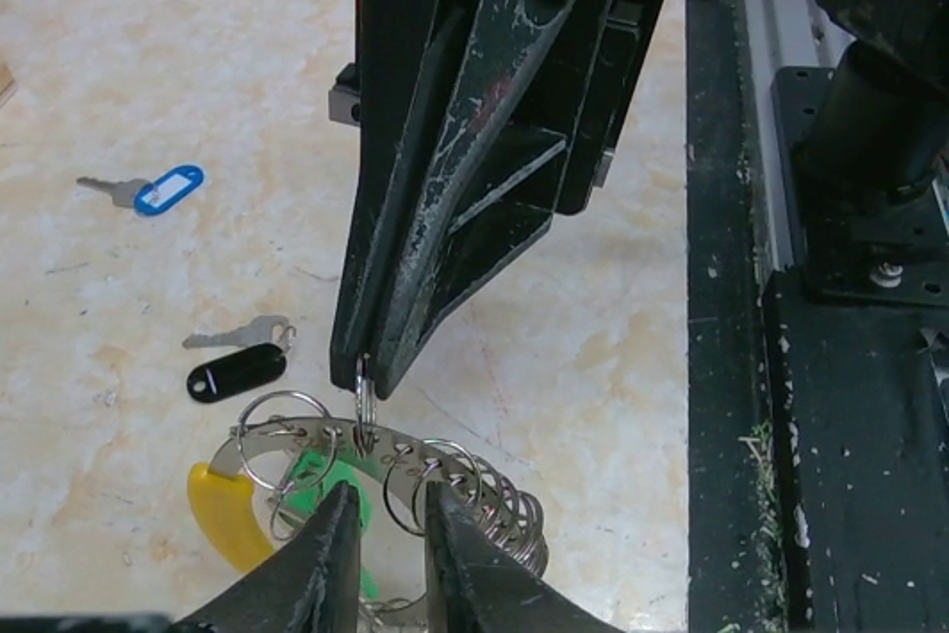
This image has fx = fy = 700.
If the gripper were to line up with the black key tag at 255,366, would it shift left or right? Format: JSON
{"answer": "left"}
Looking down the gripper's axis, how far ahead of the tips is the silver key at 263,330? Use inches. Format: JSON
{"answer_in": 6.8}
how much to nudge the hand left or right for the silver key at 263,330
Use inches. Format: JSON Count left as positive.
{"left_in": 2.6}
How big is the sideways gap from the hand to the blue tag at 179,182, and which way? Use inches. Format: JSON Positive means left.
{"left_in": 5.1}
